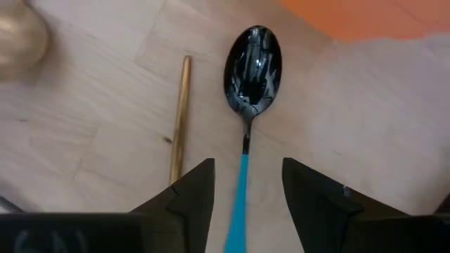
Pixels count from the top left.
[request] How far to the left or right of where the gripper is pointing is the dark-bowled spoon located at (254, 67) in inches?
[reply] Around 0.2 inches right.
[request] How far does the hand need to go straight ahead to be even with the dark-bowled spoon located at (254, 67) in inches?
[reply] About 1.4 inches along the axis.
